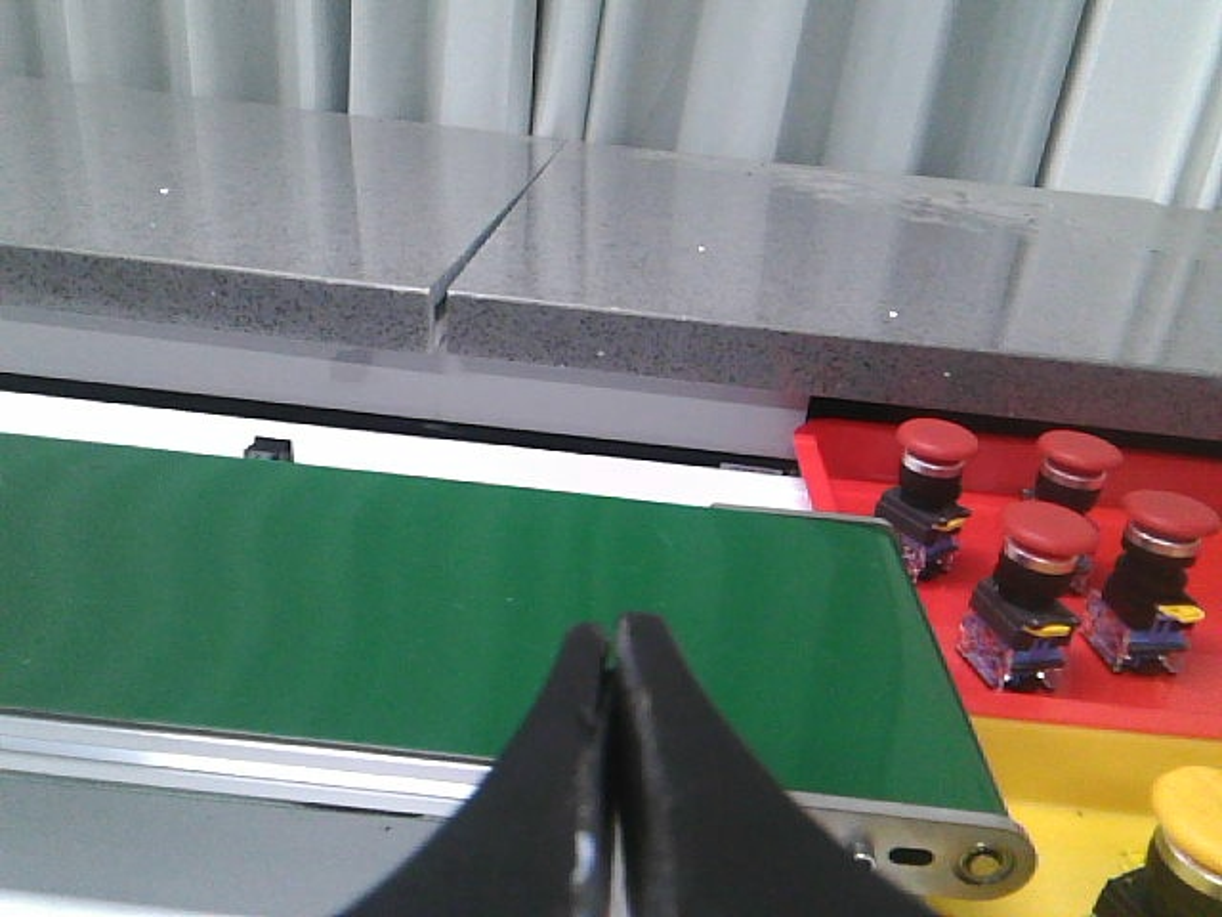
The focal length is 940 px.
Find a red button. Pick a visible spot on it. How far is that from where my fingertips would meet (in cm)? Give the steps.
Where the fingertips would meet: at (629, 694), depth ≈ 11.7 cm
Red button: at (1051, 530), depth ≈ 37.7 cm
Ahead = object depth − fingertip depth = 37.7 − 11.7 = 26.0 cm
Right of the fingertips ≈ 17.5 cm
Down from the fingertips ≈ 0.5 cm
Distance = √(ahead² + right² + down²) = √(26.0² + 17.5² + 0.5²) = 31.3 cm
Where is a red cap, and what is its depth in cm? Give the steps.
Location: (936, 440)
Opposite edges: (898, 441), (976, 441)
Apparent span = 976 − 898 = 78 px
True span ≈ 3.6 cm
Distance from the camera = focal length × true span ÷ apparent span = 940 × 3.6 ÷ 78 = 43.4 cm
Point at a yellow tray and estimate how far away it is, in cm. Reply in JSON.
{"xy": [1075, 784], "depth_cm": 34.5}
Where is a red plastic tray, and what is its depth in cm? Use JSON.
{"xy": [846, 457], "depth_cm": 56.1}
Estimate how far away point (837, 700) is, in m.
0.289
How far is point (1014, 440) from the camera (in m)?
0.549
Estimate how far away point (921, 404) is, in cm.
53.6
